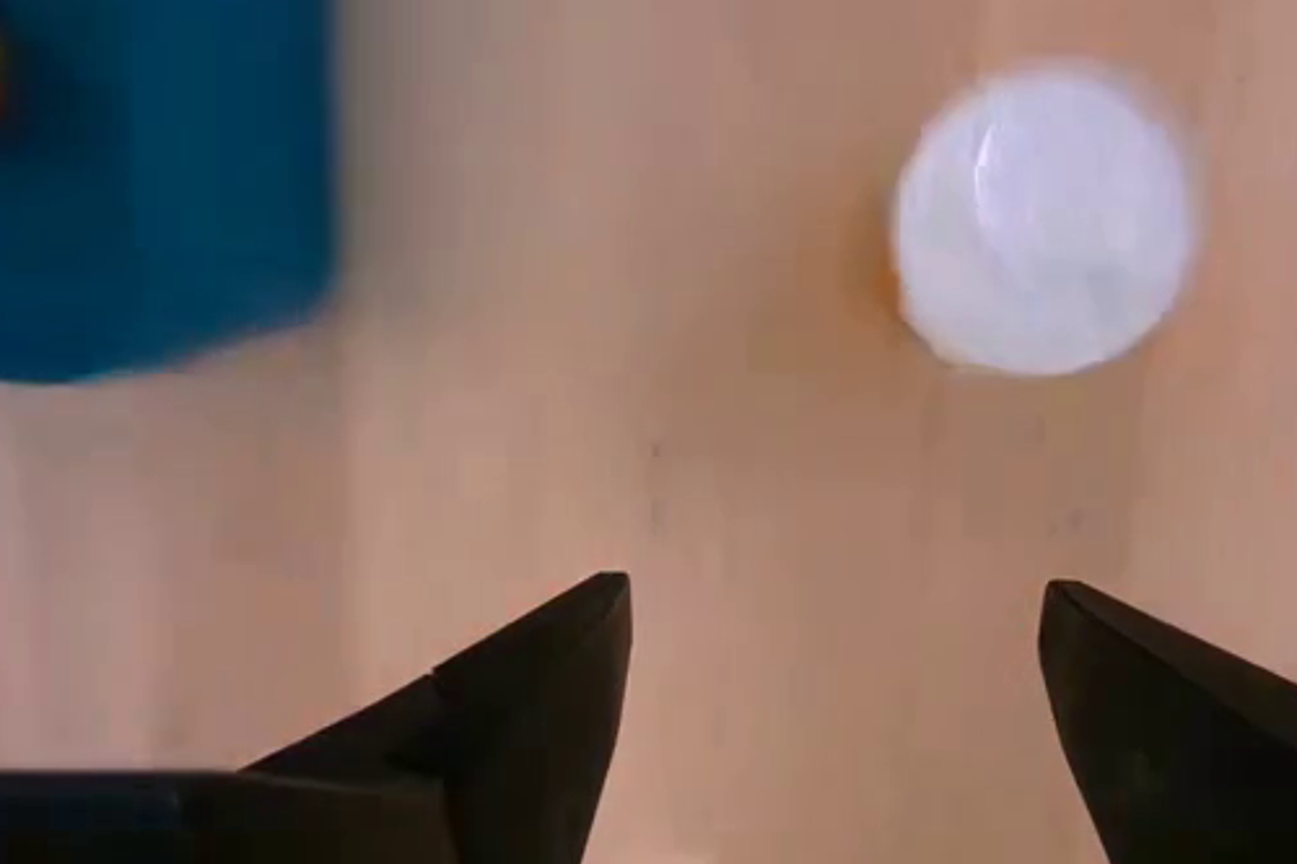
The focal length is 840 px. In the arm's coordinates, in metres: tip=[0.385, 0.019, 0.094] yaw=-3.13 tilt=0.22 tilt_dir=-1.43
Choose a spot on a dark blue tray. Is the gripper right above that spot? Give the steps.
Dark blue tray: pixel (128, 224)
Going straight down, the gripper lands at: (816, 499)
Offset right in the image ≈ -0.164 m
Offset up in the image ≈ 0.067 m
Image right, in the arm's axes = (cos(yaw), sin(yaw)) = (cos(-3.13), sin(-3.13)) = (-1.000, -0.012)
Image up, in the arm's axes = (-sin(yaw), cos(yaw)) = (0.012, -1.000)
Move = offset right · image right + offset up · image up = -0.164 · (-1.000, -0.012) + 0.067 · (0.012, -1.000) = (0.165, -0.065) m
New position = tip + move = (0.385, 0.019) + (0.165, -0.065) = (0.550, -0.046) m
Length of the move = √(0.165² + (-0.065)²) = 0.177 m
Lined up (within 0.02 m)? 0.177 ≥ 0.02, so no
